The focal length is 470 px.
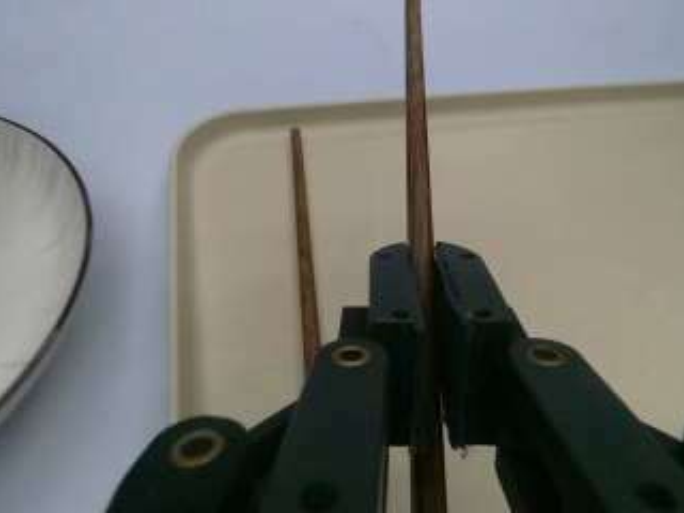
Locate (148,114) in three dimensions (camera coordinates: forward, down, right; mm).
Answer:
(249, -74, -101)

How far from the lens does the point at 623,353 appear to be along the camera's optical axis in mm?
169

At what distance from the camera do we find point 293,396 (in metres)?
0.154

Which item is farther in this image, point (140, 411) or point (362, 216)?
point (362, 216)

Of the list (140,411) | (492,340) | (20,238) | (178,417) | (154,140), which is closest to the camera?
(492,340)

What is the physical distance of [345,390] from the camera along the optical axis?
6.4 cm

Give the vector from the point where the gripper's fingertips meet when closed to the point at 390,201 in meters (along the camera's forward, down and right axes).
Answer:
(0.101, -0.033, 0.005)

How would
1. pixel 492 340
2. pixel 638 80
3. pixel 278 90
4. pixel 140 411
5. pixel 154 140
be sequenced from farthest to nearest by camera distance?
pixel 638 80
pixel 278 90
pixel 154 140
pixel 140 411
pixel 492 340

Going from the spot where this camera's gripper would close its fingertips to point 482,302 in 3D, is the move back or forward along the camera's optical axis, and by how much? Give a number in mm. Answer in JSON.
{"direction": "back", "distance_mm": 33}

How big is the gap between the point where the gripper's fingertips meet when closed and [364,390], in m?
0.052

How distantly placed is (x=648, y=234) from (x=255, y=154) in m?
0.192

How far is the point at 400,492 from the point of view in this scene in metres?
0.131

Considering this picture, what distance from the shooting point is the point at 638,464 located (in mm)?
48

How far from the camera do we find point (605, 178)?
9.18 inches

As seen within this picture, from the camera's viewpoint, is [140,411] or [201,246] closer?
[140,411]

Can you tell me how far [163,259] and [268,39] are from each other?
18.6 centimetres

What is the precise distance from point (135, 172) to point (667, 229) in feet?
0.832

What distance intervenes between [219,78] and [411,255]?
0.727 ft

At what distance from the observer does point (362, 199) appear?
21.4 cm

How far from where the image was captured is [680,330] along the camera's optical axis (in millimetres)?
177

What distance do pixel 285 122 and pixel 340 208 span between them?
0.063 metres

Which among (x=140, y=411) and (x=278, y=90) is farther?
(x=278, y=90)

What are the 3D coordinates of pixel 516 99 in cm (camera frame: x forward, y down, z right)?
(26.1, -9.1, 10.1)

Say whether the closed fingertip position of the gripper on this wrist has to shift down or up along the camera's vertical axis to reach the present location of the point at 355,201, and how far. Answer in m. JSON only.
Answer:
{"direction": "up", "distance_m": 0.032}

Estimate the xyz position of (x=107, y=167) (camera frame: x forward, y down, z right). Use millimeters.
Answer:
(222, -41, -108)

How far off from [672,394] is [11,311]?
0.768 ft

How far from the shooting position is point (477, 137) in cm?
24.8
